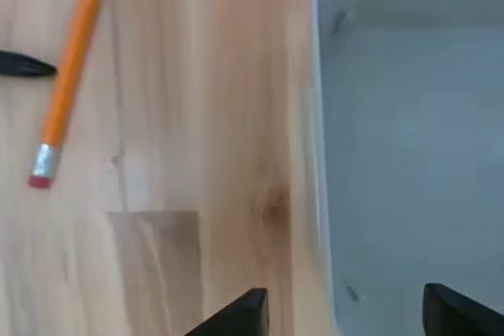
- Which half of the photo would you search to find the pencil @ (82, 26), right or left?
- Left
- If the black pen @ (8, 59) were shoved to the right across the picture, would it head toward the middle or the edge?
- The middle
